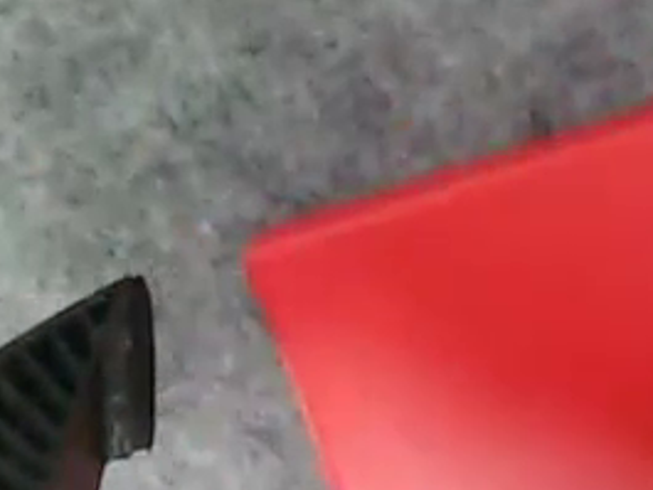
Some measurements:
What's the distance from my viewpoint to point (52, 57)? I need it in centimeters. The depth is 11.4 cm.
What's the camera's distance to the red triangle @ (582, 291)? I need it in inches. Its depth is about 4.3 in.
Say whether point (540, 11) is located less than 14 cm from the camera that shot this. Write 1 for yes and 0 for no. 1
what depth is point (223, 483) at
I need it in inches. 5.2 in.
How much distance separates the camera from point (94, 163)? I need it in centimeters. Roughly 11.8 cm from the viewpoint.
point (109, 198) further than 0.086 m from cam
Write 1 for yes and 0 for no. 1
